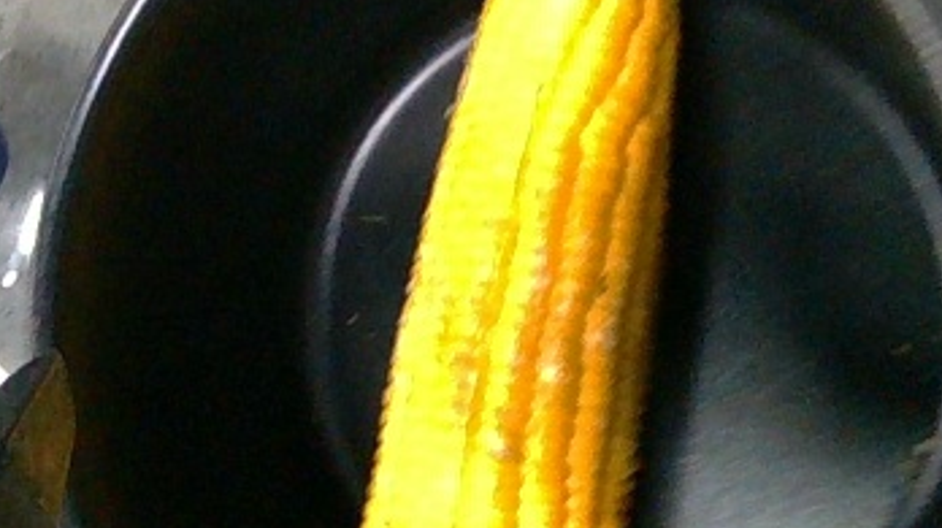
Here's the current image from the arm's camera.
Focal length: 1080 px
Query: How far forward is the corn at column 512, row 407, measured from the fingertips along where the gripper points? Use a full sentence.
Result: For the fingertips to be even with the corn at column 512, row 407, the arm must advance 7 centimeters.
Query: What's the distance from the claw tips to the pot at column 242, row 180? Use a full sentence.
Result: The gap between the jaw tips and the pot at column 242, row 180 is about 15 centimeters.
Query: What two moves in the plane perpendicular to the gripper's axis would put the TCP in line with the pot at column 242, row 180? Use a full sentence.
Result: To line the gripper up with the pot at column 242, row 180 in its own frame, it should move 4 centimeters left and 6 centimeters down.
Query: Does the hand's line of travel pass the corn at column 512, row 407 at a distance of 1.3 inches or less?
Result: no
